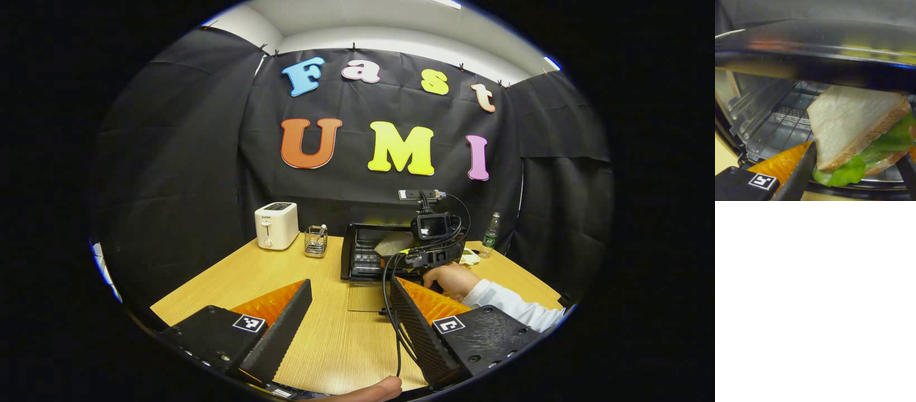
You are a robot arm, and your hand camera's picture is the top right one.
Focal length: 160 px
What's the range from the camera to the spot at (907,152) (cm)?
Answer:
approximately 10.9 centimeters
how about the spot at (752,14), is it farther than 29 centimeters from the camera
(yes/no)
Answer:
yes
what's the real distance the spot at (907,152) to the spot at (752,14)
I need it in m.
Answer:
approximately 0.710 meters
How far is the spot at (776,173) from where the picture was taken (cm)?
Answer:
approximately 10.2 centimeters
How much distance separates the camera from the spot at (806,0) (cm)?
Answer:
approximately 43.3 centimeters
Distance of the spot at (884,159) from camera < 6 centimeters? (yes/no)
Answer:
no
